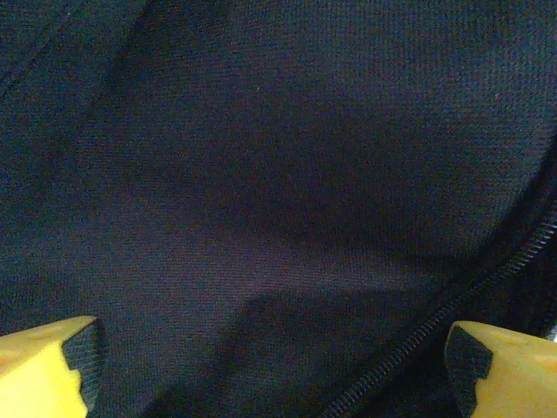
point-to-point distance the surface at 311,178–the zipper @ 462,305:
64 millimeters.
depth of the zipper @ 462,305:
106 millimeters.
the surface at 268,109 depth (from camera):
123 millimeters.
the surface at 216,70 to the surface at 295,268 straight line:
79 millimeters.
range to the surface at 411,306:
116 millimeters.
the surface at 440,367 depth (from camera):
110 millimeters.
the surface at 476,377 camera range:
82 millimeters.
